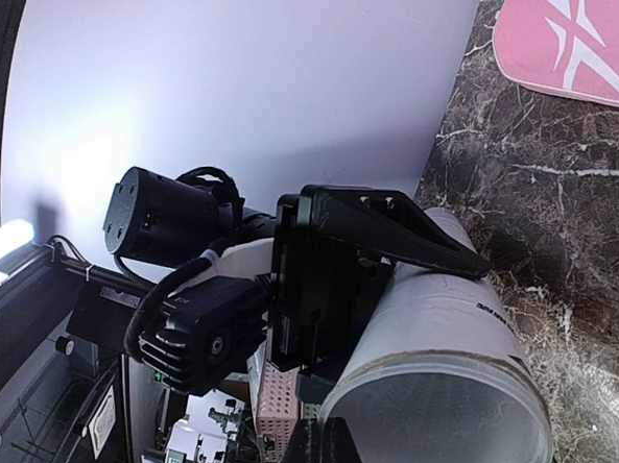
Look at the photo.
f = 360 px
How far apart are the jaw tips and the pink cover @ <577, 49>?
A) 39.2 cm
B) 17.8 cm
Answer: A
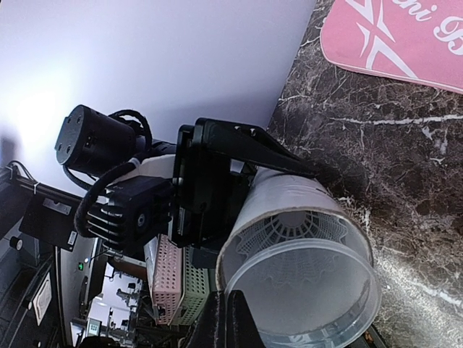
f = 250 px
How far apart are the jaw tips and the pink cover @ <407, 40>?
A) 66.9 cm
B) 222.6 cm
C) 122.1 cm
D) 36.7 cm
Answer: D
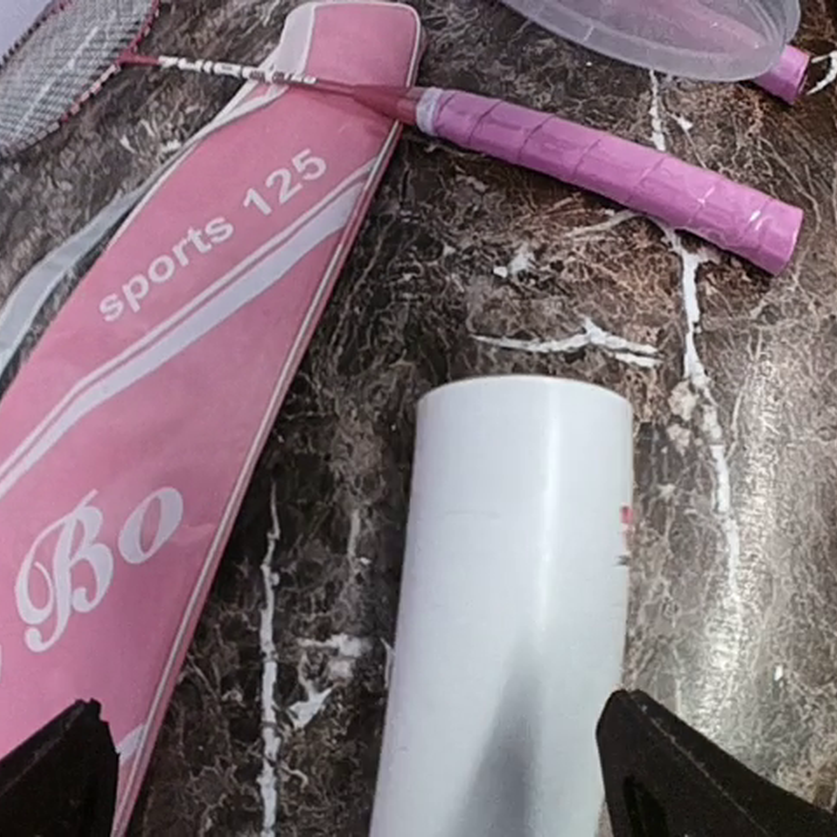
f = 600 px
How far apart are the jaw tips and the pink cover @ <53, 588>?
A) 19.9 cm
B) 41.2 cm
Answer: A
